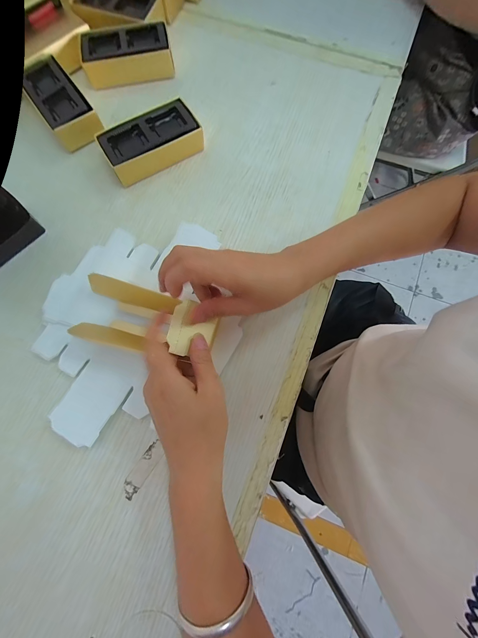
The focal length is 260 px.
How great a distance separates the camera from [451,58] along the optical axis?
1.726 feet

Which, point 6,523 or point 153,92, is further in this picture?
point 153,92

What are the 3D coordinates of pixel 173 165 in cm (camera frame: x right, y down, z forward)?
(-8.3, -19.5, 32.6)

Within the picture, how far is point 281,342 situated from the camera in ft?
0.902

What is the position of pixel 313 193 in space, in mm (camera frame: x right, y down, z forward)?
(93, -156, 318)

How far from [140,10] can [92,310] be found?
17.08 inches

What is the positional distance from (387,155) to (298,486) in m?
0.828

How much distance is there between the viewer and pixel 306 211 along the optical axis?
1.019 feet

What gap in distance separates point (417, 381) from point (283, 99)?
383 millimetres

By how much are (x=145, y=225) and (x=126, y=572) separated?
35.1 cm

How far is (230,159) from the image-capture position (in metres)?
0.332

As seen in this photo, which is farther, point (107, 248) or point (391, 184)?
point (391, 184)

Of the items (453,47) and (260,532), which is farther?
(260,532)

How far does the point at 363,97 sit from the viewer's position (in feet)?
1.136

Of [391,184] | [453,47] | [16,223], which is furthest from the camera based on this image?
[391,184]

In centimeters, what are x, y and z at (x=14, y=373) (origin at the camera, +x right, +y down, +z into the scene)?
(-23.8, 5.8, 27.2)

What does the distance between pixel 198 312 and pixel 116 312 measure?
4.19 inches

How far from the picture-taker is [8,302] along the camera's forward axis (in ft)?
0.958

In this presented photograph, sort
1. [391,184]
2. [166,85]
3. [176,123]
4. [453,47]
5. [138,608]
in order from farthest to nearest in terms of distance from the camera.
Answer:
[391,184] > [453,47] > [166,85] > [176,123] > [138,608]

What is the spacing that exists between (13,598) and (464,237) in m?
0.541

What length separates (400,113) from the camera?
611mm

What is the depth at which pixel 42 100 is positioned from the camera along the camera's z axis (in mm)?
318

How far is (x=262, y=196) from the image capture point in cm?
31.5
